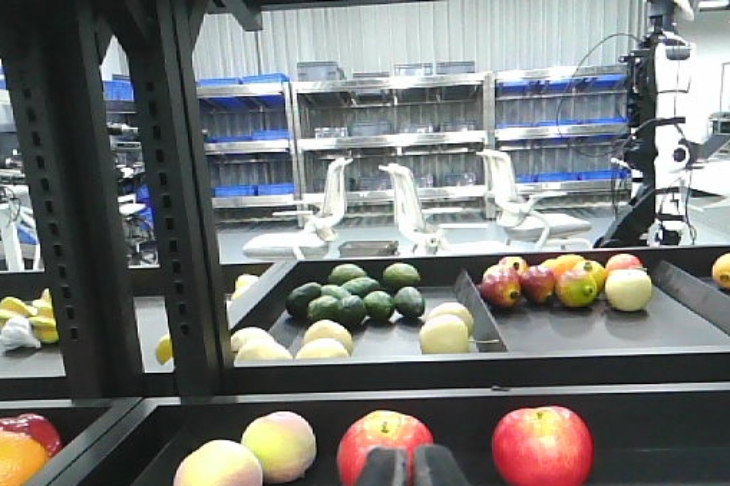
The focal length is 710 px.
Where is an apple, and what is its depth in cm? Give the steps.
Pixel: (542, 445)
Opposite edges: (492, 454), (593, 454)
Size in the image = 593 - 492 = 101 px
Real size ≈ 9.7 cm
Distance from the camera = focal length × real size / size in the image = 710 × 9.7 / 101 = 68.2 cm
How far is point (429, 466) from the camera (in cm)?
10.7
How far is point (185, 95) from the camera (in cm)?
79.0
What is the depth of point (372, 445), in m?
0.675
